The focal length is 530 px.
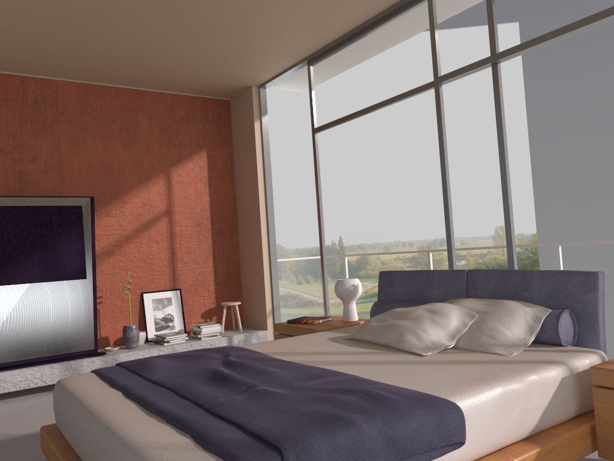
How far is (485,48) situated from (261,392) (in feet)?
77.9

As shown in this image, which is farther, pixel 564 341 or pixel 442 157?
pixel 442 157

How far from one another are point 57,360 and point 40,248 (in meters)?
1.07

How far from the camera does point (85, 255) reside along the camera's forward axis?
17.2ft

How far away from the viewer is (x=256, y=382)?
2266 mm

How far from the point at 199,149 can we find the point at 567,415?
5148 mm

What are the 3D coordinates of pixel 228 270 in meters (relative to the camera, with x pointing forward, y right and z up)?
(6.59, -0.98, -0.49)

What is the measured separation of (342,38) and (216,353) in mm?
3307

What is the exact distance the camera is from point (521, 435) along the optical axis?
2156mm

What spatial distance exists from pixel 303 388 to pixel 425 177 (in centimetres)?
2154

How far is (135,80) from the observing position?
231 inches

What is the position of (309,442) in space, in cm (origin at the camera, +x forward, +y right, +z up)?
(157, 1, -63)

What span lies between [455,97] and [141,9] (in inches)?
808

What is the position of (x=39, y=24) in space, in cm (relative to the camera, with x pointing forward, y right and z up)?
(437, -220, 169)

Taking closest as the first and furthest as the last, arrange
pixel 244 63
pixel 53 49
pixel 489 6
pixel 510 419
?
pixel 510 419, pixel 489 6, pixel 53 49, pixel 244 63

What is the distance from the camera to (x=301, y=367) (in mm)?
2562

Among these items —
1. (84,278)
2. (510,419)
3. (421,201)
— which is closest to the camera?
(510,419)

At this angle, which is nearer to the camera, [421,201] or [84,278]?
[84,278]

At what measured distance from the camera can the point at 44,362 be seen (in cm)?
498

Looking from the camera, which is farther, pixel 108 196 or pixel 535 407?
pixel 108 196

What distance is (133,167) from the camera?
19.7 feet

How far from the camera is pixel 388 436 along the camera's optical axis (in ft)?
5.54

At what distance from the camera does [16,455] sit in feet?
10.9
